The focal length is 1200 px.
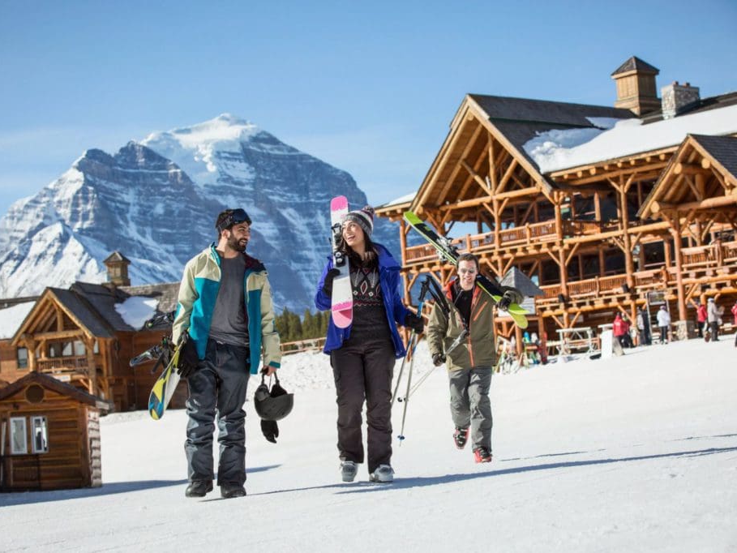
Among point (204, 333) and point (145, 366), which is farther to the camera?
point (145, 366)

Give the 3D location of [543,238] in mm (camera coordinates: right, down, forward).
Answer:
(5806, -1250, 39913)

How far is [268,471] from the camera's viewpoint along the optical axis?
13759 mm

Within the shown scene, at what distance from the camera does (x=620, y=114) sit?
4653 centimetres

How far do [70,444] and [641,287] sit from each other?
23381mm

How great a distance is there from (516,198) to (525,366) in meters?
11.1

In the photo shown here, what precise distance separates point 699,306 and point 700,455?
71.2 ft

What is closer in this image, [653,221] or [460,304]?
[460,304]

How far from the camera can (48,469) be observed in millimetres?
16269

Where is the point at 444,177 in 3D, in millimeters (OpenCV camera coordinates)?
(2728, -3527, 43081)

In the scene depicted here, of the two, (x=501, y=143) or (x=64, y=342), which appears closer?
(x=501, y=143)

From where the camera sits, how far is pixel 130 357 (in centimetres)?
5434

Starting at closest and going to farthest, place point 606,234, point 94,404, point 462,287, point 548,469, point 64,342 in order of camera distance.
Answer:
point 548,469 → point 462,287 → point 94,404 → point 606,234 → point 64,342

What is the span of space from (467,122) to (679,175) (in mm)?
14423

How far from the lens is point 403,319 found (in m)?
8.31

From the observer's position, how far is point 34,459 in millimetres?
16206

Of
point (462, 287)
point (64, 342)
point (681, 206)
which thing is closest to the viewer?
point (462, 287)

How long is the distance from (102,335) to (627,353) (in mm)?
30847

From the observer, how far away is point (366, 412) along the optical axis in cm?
838

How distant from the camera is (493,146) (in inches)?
1647

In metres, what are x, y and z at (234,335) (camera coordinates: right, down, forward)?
(-0.90, 0.40, 8.11)

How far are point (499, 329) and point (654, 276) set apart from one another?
274 inches

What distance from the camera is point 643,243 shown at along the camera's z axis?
3968cm
